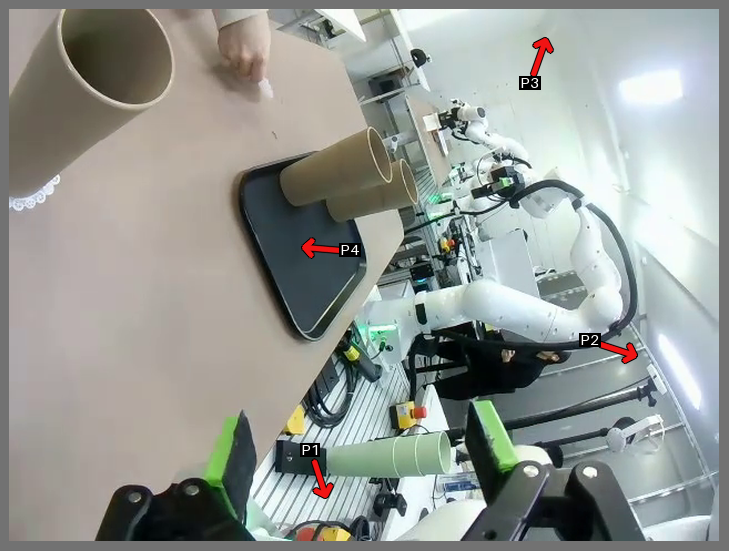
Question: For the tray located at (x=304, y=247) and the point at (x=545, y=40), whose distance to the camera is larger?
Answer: the point at (x=545, y=40)

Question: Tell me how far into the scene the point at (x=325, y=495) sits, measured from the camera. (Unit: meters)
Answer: 0.75 metres

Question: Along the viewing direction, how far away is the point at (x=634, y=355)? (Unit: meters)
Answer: 3.53 metres

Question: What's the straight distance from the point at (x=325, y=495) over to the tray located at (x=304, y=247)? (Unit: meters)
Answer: 0.51 metres

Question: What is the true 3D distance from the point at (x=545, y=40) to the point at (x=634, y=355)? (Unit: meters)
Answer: 3.91 metres

